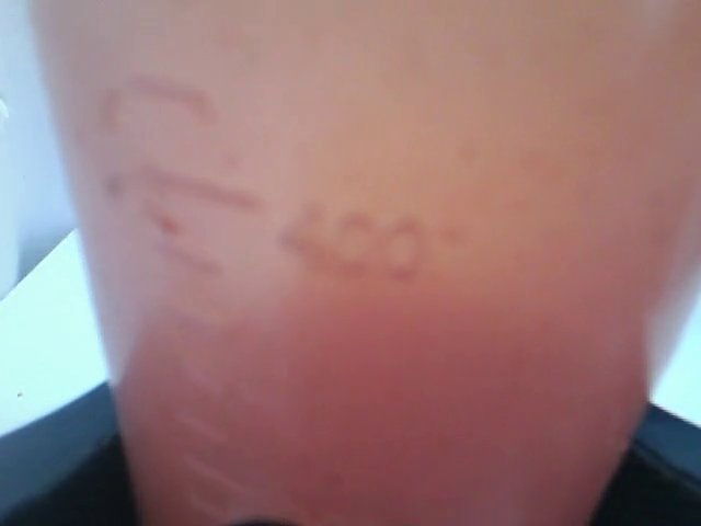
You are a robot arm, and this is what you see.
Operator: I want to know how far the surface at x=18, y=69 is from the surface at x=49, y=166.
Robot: about 8.4 cm
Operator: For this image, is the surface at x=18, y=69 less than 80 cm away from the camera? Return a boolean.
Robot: true
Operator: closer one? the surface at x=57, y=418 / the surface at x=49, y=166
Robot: the surface at x=57, y=418
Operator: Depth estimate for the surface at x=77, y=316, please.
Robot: about 43.9 cm
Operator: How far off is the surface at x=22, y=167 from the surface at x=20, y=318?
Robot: about 12.4 cm
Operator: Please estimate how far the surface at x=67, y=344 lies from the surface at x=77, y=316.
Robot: about 2.9 cm
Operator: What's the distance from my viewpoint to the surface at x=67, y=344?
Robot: about 41.7 cm
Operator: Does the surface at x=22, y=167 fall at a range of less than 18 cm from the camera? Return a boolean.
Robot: false
